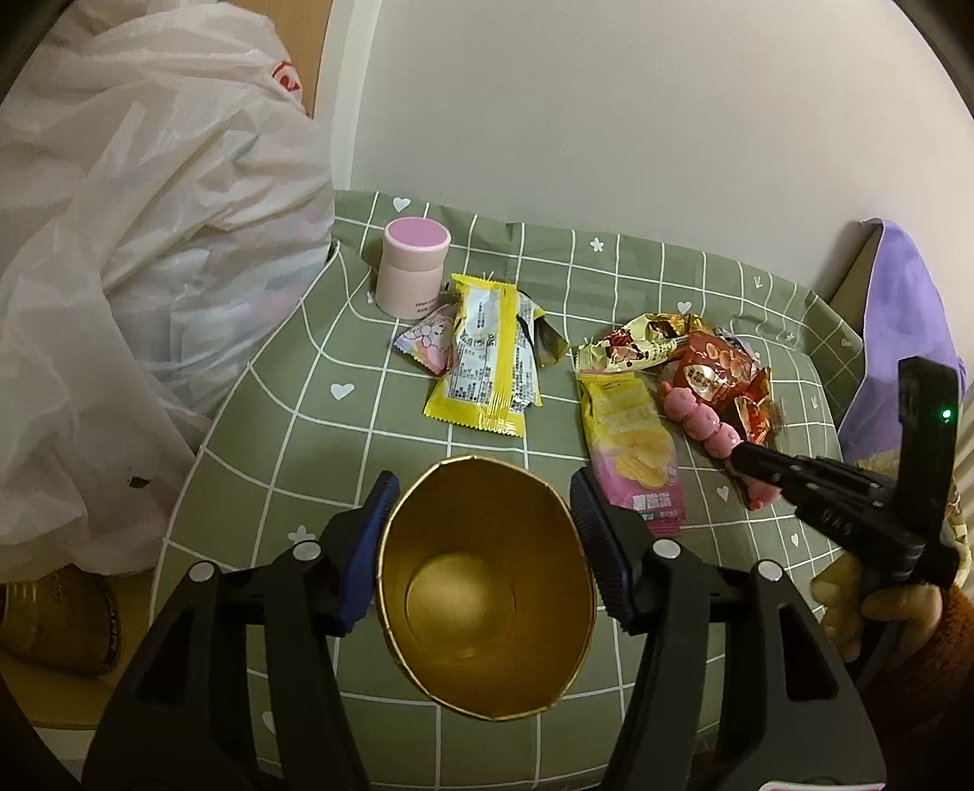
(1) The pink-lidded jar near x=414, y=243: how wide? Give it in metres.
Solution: Approximately 0.046m
